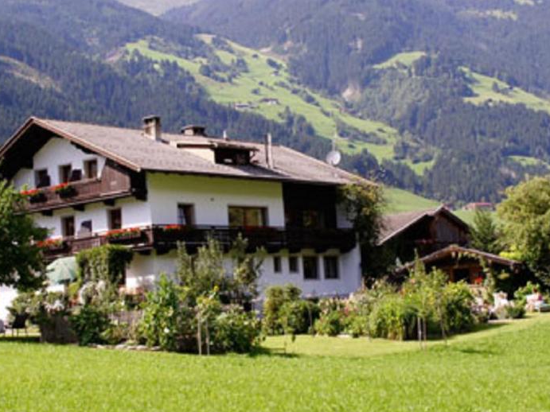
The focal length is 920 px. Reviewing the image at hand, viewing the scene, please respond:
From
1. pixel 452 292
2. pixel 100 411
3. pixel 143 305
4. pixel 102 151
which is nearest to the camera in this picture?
pixel 100 411

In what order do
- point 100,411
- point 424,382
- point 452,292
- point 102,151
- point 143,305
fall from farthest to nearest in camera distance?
point 102,151, point 452,292, point 143,305, point 424,382, point 100,411

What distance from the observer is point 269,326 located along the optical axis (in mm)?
32436

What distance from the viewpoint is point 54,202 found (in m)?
41.2

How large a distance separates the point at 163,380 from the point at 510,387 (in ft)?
20.4

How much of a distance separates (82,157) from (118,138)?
1.95 m

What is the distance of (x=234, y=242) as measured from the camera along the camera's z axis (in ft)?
127

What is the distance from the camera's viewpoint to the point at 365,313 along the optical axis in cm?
2991

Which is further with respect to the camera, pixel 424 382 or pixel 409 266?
pixel 409 266

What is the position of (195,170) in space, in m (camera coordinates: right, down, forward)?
(-3.31, -1.47, 38.33)

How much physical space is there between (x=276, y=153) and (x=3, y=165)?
14.7 m

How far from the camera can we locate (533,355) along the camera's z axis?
2427 cm

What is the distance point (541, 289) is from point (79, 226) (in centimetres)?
2231

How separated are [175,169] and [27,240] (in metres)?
11.5

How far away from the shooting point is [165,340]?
23904 mm

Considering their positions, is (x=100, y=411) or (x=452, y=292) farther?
(x=452, y=292)

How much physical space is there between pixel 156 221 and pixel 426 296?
44.5ft

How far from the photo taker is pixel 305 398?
14.7 metres

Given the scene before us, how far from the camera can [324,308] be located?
31.9 m

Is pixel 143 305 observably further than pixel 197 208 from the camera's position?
No

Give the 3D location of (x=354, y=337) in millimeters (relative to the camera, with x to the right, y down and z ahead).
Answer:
(2556, 4229, 29643)

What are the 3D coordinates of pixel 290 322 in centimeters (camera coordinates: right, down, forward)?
(55, 402, 3185)

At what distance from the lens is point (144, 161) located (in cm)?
3766
